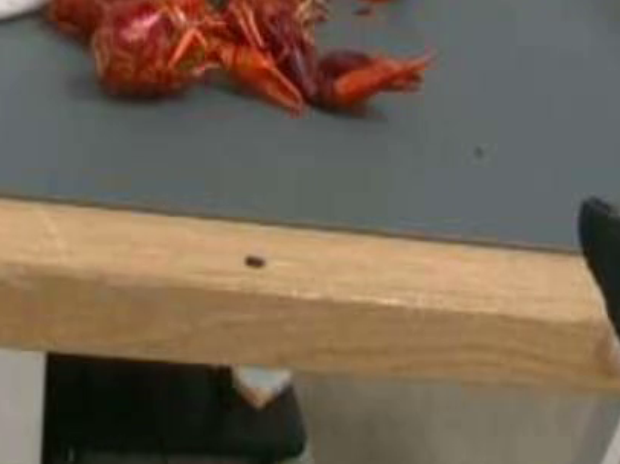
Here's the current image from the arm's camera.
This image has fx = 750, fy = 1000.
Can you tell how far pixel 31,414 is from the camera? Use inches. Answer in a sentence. It's roughly 41 in from the lens.
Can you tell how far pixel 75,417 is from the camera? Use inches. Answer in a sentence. It's roughly 46 in from the lens.
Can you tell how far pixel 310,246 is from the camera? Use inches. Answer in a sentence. It's roughly 9 in from the lens.
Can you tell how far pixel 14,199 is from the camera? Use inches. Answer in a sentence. It's roughly 8 in from the lens.
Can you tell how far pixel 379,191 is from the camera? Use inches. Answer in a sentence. It's roughly 11 in from the lens.
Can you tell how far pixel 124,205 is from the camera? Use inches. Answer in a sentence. It's roughly 9 in from the lens.
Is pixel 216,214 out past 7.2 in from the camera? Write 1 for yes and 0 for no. 1
